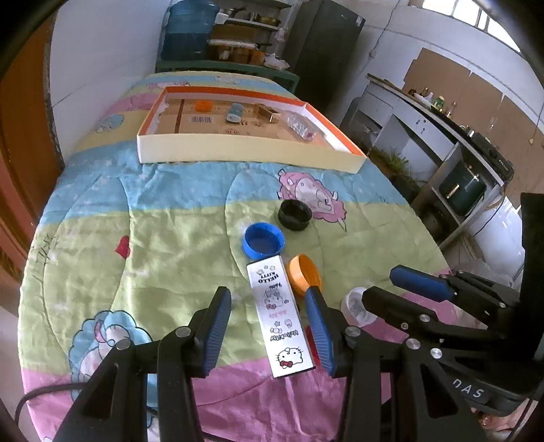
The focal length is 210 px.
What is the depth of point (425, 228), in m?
0.27
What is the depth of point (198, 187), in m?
0.18
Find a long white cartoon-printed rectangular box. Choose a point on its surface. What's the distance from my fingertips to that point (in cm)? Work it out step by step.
Where the fingertips would meet: pixel (269, 291), depth ≈ 13.1 cm
Long white cartoon-printed rectangular box: pixel (288, 350), depth ≈ 10.4 cm
Ahead = object depth - fingertip depth = 10.4 - 13.1 = -2.7 cm
Right of the fingertips ≈ 1.1 cm
Down from the fingertips ≈ 2.9 cm
Distance = sqrt(ahead^2 + right^2 + down^2) = sqrt((-2.7)^2 + 1.1^2 + 2.9^2) = 4.1 cm
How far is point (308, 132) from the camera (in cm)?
30.3
